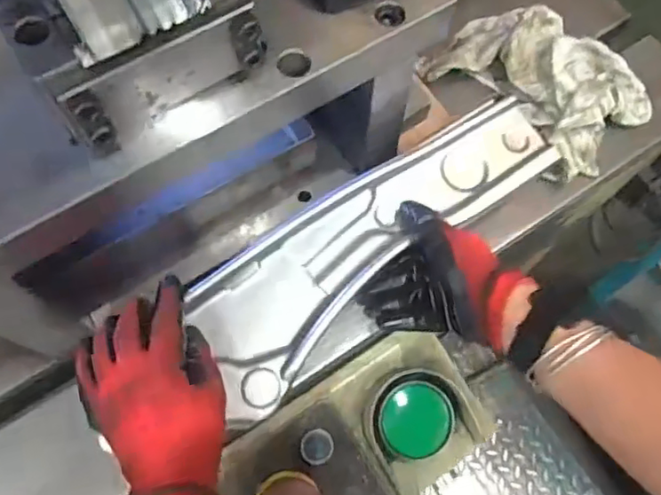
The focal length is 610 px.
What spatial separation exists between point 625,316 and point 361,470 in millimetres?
1201

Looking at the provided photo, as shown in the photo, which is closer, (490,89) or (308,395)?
(308,395)

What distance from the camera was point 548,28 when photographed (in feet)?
2.09

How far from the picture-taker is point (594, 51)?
0.62m

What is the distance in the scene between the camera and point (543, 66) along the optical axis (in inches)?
24.69

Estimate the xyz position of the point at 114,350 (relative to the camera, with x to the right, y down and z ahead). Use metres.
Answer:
(-0.154, 0.074, 0.442)

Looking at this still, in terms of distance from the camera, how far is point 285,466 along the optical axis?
0.55 meters

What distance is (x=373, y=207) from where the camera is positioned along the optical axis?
0.52 m

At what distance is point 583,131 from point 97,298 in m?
0.48

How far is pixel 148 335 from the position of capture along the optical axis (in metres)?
0.44

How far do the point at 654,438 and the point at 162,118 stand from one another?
0.35 meters

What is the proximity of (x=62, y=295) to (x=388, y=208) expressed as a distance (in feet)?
0.88

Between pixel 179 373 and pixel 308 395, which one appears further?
pixel 308 395

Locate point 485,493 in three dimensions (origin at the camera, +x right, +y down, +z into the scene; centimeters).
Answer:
(32.0, 50.9, 123.7)

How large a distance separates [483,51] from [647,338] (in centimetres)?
114.3

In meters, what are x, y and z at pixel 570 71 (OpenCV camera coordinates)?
(0.247, -0.181, 0.611)

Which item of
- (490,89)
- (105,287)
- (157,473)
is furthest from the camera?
(490,89)

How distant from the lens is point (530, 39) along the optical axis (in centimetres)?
62.6

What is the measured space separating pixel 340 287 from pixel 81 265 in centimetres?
20.0

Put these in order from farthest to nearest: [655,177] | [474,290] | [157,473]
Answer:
[655,177], [474,290], [157,473]

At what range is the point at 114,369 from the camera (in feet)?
1.41

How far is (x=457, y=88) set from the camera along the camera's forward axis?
66.8cm

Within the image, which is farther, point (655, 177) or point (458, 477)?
point (458, 477)
